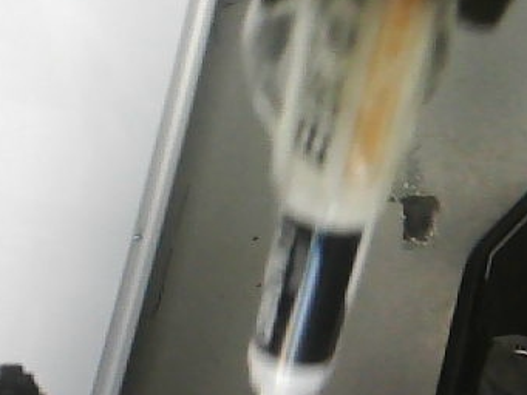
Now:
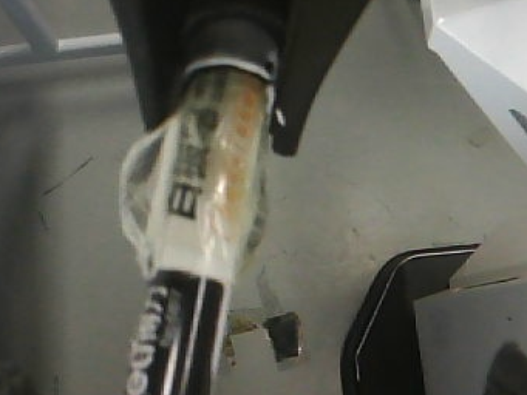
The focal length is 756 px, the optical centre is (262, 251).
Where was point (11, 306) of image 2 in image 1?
hidden
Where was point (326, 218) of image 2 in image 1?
[499, 114]
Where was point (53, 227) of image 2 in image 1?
[224, 45]
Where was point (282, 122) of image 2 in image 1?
moved
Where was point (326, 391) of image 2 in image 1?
[443, 282]
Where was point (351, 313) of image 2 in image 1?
[493, 216]
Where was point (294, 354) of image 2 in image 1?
[423, 237]
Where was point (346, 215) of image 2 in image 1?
[521, 117]
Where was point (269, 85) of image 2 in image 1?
moved
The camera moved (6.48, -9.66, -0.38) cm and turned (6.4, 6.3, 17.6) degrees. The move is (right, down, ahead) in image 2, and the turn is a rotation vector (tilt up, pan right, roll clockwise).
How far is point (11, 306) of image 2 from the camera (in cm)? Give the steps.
Same point in image 1: hidden, so can't triangulate
Depth ≈ 111.1 cm
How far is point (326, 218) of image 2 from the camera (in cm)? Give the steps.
Same point in image 1: (499, 114)
Lens distortion: small
Without the rotation = (499, 114) rotated by (-6.4, -6.3, -17.6) degrees = (371, 151)
Parallax in y = 151 - 218 = -67 px
Pixels from centre = 151 - 251 = -100 px
Depth = (focal length * move down - pixels from centre * move ahead) / parallax = (756 * (-9.66) - (-100) * (-0.38)) / (-67) = (-7302.96 - 38) / (-67) = -7340.96 / (-67) = 109.6 cm
